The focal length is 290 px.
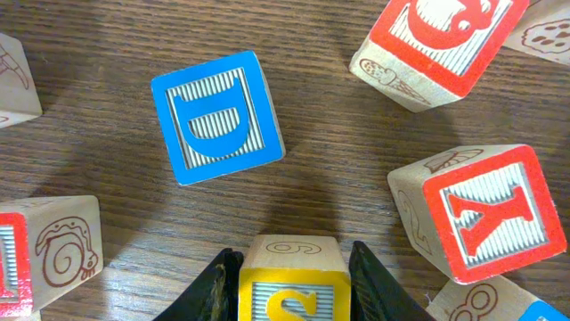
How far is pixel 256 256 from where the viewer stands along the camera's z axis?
83mm

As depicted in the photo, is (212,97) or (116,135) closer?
(212,97)

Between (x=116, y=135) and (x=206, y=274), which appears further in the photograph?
(x=116, y=135)

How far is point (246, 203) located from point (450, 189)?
6.9 centimetres

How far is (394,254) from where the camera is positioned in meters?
0.109

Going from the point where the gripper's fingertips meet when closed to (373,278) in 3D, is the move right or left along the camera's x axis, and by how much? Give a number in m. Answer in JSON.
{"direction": "right", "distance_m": 0.022}

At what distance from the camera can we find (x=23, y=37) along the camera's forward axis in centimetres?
11.4

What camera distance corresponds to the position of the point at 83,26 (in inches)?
4.43

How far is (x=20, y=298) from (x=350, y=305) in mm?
95

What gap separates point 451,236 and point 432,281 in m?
0.043

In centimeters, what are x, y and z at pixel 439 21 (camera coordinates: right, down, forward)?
(4.0, -3.6, 7.5)

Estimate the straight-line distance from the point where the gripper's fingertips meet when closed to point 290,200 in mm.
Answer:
25

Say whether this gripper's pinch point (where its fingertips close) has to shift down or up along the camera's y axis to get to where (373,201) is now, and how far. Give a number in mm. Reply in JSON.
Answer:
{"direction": "up", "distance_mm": 19}

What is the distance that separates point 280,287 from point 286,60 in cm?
7.9

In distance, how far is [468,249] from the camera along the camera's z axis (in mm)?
75

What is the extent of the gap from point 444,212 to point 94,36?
137 millimetres

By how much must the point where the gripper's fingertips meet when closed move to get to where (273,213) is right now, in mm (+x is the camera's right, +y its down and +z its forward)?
(-3, -14, 16)

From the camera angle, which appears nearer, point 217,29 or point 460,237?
point 460,237

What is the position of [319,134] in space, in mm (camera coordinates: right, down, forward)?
(13, -10, 110)

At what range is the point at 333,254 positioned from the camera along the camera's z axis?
0.285ft

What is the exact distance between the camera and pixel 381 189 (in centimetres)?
10.9

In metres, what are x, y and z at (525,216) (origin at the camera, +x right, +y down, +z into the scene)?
(0.062, 0.014, 0.074)

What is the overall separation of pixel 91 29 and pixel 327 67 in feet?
0.307

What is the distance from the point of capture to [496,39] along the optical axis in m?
0.074

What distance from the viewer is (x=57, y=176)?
0.115 metres
